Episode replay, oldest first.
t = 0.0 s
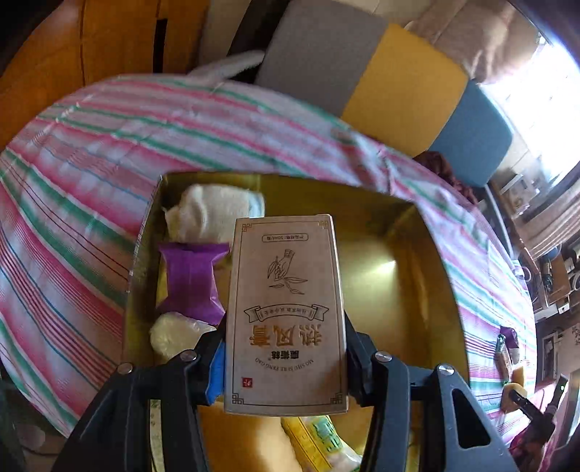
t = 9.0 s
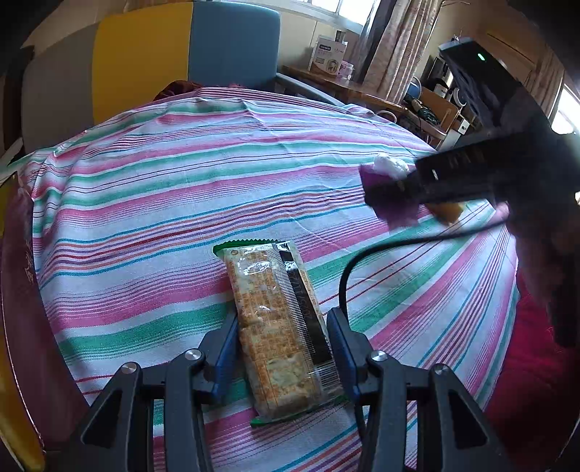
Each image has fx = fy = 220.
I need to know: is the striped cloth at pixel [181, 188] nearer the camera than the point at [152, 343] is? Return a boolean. false
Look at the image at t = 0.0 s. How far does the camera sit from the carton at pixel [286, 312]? around 90 mm
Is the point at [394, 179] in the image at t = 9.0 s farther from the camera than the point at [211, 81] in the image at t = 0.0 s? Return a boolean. false
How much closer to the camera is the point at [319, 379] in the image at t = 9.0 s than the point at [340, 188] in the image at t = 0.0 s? 116 mm
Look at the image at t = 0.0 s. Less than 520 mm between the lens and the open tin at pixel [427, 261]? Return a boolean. true
